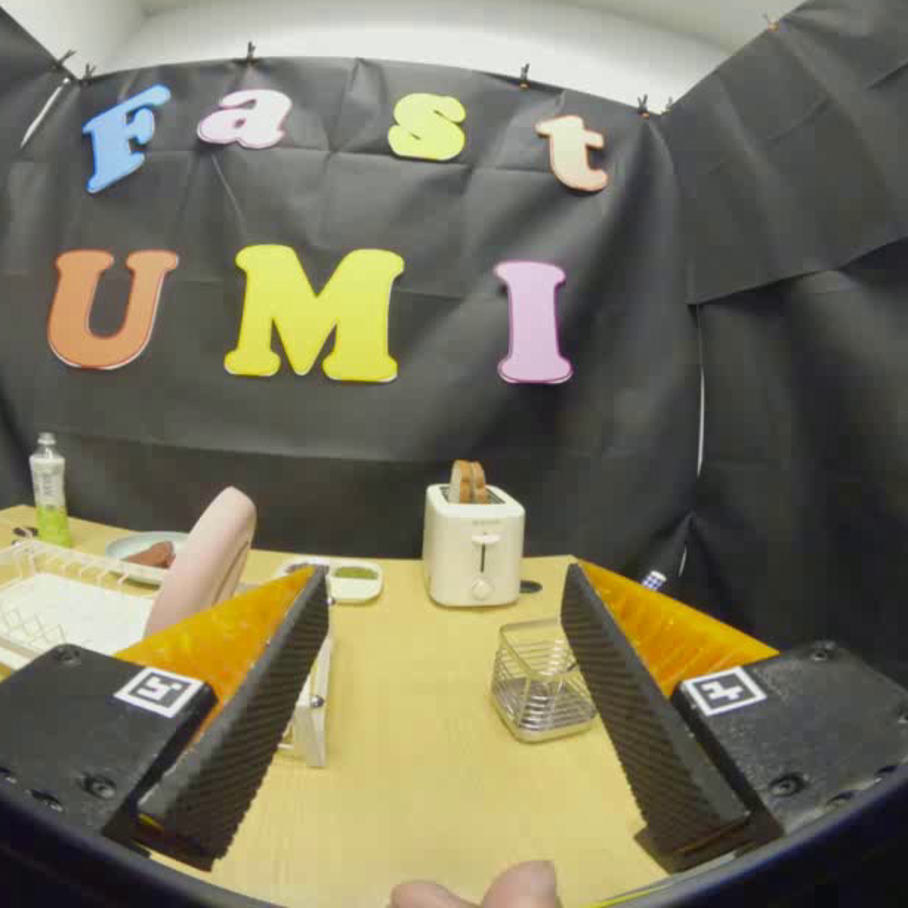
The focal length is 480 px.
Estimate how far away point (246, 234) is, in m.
0.895
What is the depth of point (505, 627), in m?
0.343
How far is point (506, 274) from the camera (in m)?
1.007
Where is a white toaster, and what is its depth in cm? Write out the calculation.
Location: (472, 533)
Edge pixels: (423, 544), (521, 547)
Apparent span = sqrt((521 - 423)^2 + (547 - 544)^2) = 98 px
Real span ≈ 12.9 cm
Depth = focal length * real span / apparent span = 480 * 12.9 / 98 = 63.2 cm
